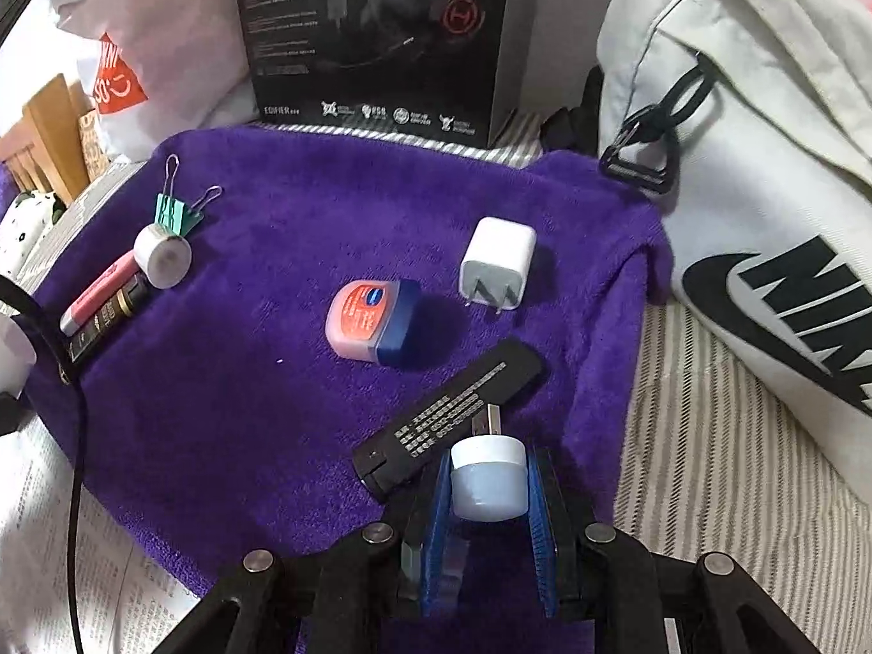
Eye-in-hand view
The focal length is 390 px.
The width across the white charger works out to 2.7 centimetres.
Between the black stick and the small white USB plug, the one that lies farther from the camera is the black stick.
Ranking the towel and the grey Nike bag by depth, the farther comes out as the towel.
Along the camera's viewing axis, the pink-lidded jar is 14.0 centimetres out.
End to end, the white charger spans about 3.9 centimetres.
